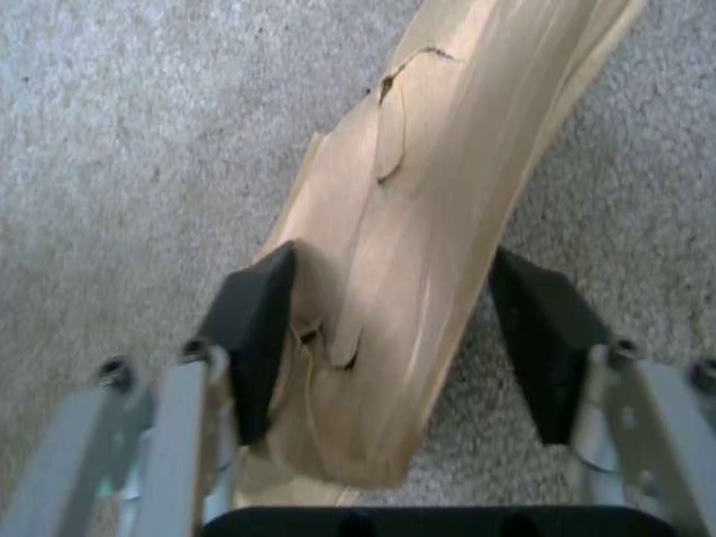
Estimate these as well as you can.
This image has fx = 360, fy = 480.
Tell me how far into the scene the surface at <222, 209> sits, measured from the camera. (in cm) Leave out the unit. 16.0
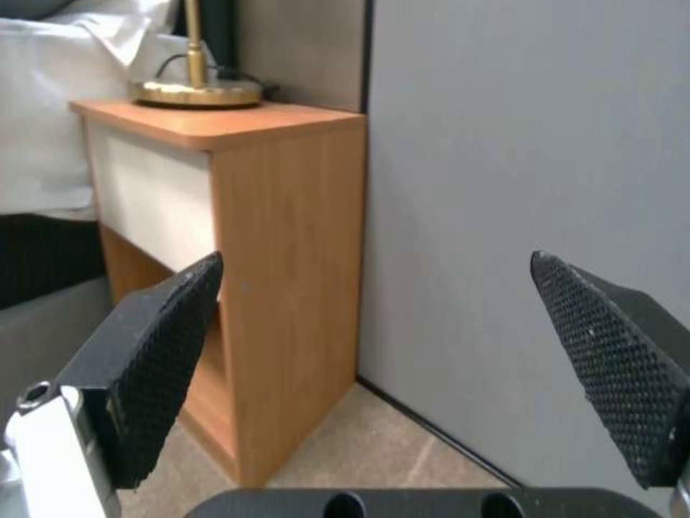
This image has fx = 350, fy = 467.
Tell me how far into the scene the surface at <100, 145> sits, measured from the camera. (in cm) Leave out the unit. 56.2
